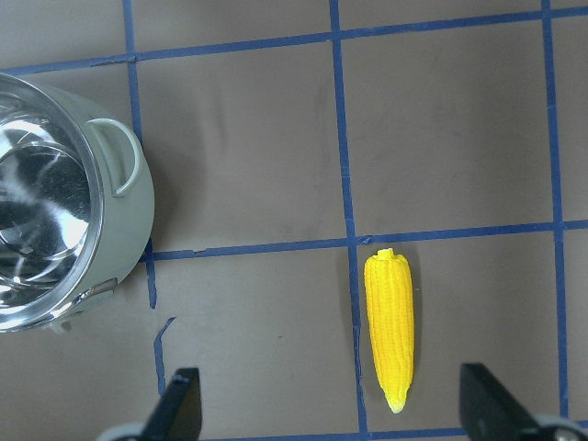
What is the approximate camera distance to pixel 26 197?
0.477 metres

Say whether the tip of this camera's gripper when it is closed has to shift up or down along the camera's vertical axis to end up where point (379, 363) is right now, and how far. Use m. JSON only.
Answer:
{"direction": "down", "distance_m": 0.101}

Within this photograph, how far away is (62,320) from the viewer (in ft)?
1.383

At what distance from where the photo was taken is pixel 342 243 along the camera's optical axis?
505mm

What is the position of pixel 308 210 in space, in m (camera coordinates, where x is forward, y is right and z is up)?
(0.505, 0.015, 0.013)

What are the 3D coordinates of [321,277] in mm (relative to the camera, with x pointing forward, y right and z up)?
(509, 31, -67)

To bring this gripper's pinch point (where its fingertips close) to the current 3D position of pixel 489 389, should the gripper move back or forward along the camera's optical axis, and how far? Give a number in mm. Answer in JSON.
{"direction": "back", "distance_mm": 35}

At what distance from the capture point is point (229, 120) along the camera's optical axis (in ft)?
1.653

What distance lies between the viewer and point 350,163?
49.9 cm

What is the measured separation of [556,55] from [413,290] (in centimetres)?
31.1

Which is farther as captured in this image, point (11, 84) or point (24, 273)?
point (24, 273)

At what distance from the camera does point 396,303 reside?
1.517 feet

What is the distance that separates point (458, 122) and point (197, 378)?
0.442 m

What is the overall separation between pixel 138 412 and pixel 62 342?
0.129 m

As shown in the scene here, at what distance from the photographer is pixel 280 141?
0.502m

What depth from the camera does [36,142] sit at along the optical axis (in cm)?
46.4

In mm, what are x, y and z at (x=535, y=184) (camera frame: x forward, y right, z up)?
(488, 275, 43)

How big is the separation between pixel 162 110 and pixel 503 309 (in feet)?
1.529

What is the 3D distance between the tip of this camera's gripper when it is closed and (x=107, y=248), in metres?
0.310

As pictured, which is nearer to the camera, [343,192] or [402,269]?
[402,269]

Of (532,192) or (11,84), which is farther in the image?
(532,192)

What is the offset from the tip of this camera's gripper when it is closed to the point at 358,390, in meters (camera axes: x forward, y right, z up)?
(0.355, 0.064, -0.145)

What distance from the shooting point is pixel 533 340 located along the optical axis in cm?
49.9

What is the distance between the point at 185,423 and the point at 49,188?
17.14 inches

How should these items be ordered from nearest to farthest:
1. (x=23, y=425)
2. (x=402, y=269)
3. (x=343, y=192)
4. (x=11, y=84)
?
(x=11, y=84) < (x=402, y=269) < (x=343, y=192) < (x=23, y=425)

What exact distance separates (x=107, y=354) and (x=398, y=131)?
445 millimetres

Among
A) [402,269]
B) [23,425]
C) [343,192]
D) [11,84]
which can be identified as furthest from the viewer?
[23,425]
